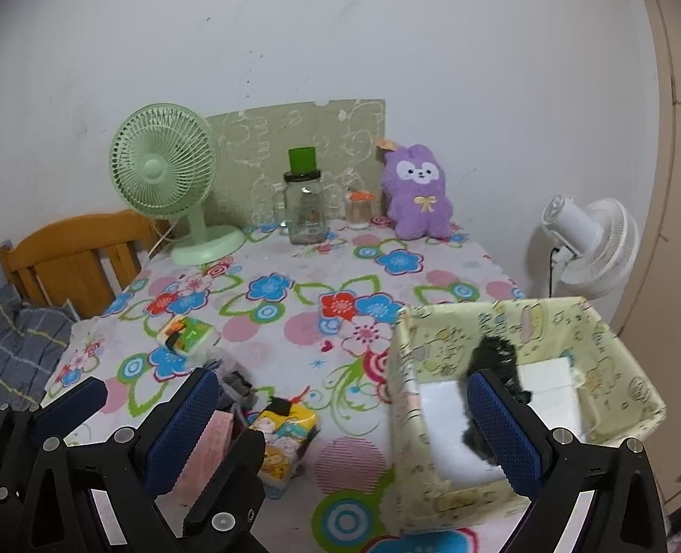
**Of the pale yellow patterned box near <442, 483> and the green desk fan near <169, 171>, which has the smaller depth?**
The pale yellow patterned box

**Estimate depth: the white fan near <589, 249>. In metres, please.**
0.555 m

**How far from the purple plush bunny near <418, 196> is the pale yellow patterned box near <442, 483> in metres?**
0.531 m

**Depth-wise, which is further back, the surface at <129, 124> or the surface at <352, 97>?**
The surface at <352, 97>

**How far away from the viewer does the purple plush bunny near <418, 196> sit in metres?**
0.564 m

